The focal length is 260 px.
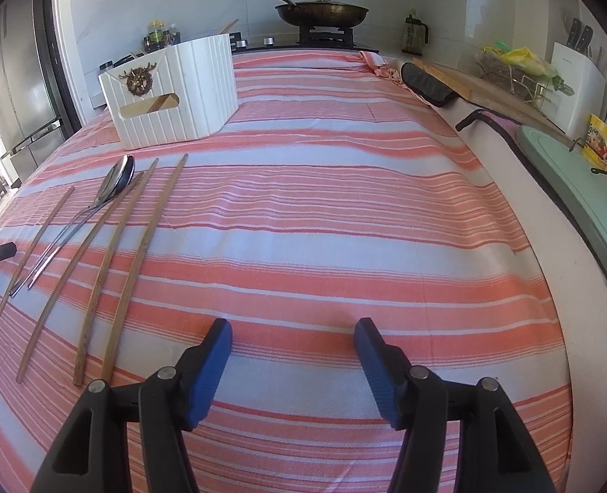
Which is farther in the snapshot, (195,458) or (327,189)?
(327,189)

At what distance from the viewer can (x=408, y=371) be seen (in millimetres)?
73

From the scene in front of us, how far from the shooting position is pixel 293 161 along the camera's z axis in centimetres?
22.3

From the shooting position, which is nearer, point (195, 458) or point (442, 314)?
point (195, 458)

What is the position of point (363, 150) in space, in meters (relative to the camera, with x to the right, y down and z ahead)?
(0.060, -0.094, 0.234)

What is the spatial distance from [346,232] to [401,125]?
193mm

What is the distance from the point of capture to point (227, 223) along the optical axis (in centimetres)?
17.2

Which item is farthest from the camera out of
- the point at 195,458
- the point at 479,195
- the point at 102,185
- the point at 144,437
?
the point at 102,185

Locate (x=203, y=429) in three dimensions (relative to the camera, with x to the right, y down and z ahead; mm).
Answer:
(-44, 83, 87)

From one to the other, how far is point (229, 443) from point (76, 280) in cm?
16.5

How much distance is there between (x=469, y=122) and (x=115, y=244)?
361 mm

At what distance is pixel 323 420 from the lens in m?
0.09

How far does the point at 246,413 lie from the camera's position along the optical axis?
0.309 feet

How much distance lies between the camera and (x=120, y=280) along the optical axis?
0.14 metres

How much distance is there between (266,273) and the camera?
0.14m

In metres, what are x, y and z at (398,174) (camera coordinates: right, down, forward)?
(0.084, -0.063, 0.207)

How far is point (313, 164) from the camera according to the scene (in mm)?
219

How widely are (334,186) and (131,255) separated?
16.3cm

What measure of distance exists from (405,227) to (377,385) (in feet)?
0.38

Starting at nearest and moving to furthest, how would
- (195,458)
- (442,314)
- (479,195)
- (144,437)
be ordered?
(144,437) → (195,458) → (442,314) → (479,195)

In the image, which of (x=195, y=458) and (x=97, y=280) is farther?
(x=97, y=280)

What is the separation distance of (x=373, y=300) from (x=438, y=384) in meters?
0.07

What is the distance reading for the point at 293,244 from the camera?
160 millimetres
